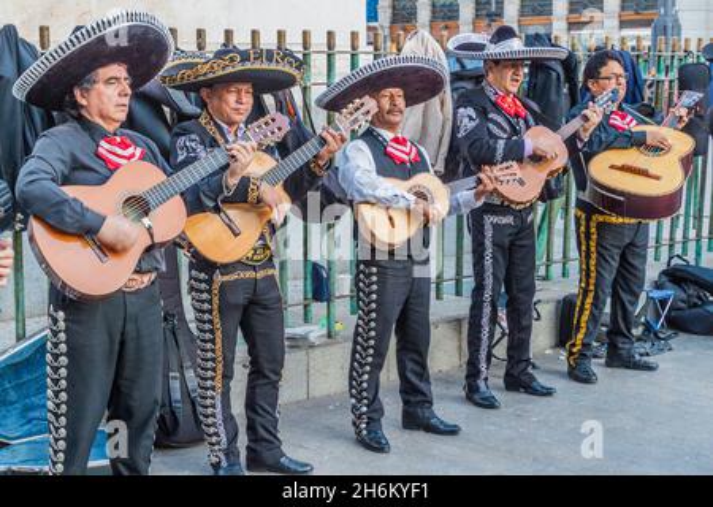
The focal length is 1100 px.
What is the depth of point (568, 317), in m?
7.38
